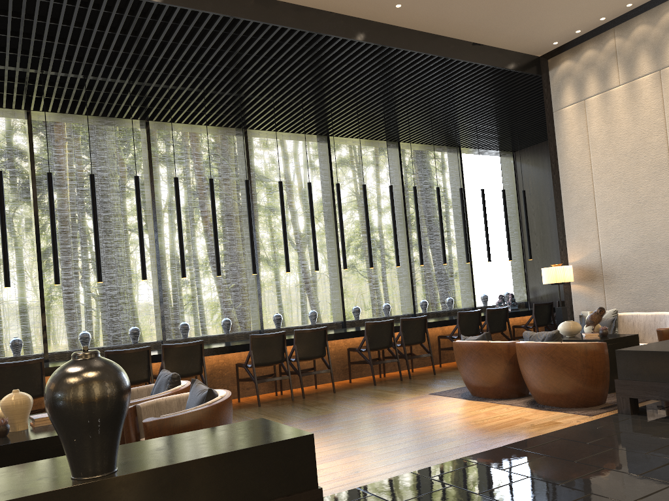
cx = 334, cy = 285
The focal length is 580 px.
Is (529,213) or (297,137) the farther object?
(529,213)

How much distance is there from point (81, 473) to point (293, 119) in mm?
7368

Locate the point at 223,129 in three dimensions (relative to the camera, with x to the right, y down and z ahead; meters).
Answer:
(-1.70, -2.39, 8.90)

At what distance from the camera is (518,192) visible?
12.1m

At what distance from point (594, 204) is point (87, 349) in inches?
263

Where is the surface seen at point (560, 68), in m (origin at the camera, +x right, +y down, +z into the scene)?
(2.96, -2.83, 7.57)

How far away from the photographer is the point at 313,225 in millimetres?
8147

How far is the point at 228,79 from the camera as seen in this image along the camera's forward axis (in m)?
7.06

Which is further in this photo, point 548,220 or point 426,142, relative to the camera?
point 548,220

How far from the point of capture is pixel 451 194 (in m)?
11.2

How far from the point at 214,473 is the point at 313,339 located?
478 cm

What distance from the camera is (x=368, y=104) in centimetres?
848

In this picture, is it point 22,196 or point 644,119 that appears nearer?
point 644,119

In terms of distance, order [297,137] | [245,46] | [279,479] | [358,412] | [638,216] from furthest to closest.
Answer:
1. [297,137]
2. [638,216]
3. [245,46]
4. [358,412]
5. [279,479]

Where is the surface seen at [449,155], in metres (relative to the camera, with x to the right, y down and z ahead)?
(2.29, -2.59, 11.56)

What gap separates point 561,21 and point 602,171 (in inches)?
72.9

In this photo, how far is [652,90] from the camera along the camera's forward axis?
6.56m

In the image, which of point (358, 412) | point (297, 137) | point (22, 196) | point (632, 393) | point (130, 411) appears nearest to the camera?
point (130, 411)

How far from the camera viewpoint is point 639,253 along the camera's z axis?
6800 millimetres

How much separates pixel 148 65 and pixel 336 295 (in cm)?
461

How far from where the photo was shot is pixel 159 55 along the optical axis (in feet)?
20.6

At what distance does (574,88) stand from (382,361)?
430 cm

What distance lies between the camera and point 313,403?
650 centimetres
